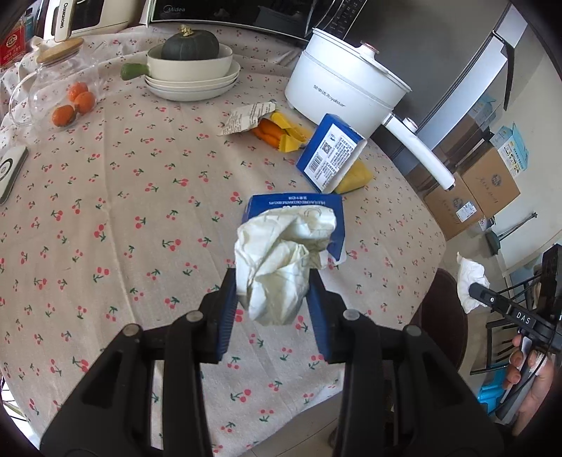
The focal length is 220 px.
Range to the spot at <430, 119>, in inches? Approximately 16.4in.
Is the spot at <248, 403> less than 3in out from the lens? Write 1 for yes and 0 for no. 0
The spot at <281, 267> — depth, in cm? Approximately 10.6cm.
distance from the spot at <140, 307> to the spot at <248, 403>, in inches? Approximately 4.8in.
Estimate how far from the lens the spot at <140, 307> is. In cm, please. Approximately 14.7cm.
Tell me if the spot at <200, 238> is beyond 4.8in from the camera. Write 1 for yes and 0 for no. 1
